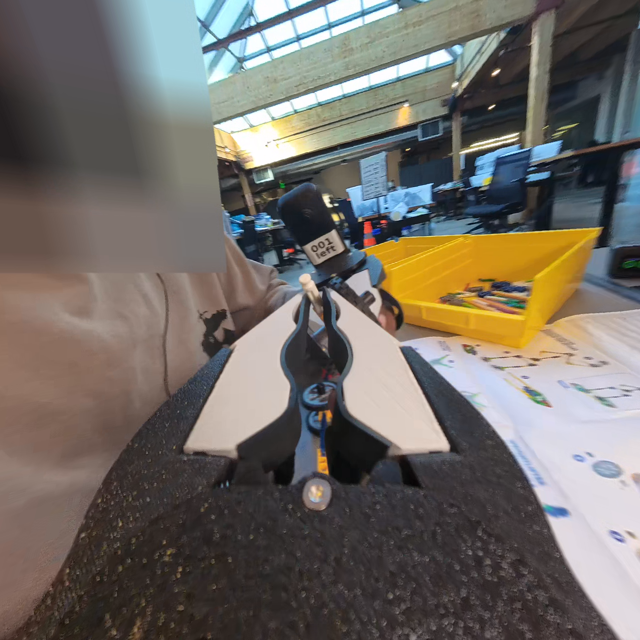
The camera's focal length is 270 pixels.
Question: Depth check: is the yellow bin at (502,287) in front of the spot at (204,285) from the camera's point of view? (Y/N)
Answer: N.

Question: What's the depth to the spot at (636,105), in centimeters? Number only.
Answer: 403.1

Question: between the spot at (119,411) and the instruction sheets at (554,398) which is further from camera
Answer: instruction sheets at (554,398)

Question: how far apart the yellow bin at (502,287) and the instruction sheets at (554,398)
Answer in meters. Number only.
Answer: 0.309

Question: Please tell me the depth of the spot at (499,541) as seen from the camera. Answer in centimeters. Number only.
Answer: 4.5

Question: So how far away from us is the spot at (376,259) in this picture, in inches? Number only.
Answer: 10.1

